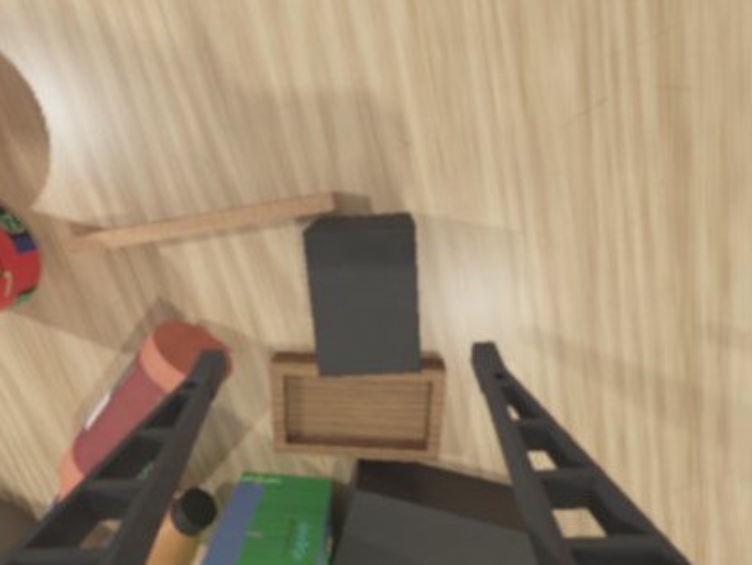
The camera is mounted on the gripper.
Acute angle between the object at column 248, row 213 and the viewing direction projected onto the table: 76°
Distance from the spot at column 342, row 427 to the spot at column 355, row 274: 13.6 cm
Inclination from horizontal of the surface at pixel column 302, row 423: 0°
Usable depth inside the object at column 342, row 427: 1.1 cm
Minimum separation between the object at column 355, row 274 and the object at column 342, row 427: 1.1 cm
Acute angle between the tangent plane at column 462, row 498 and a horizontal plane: 90°
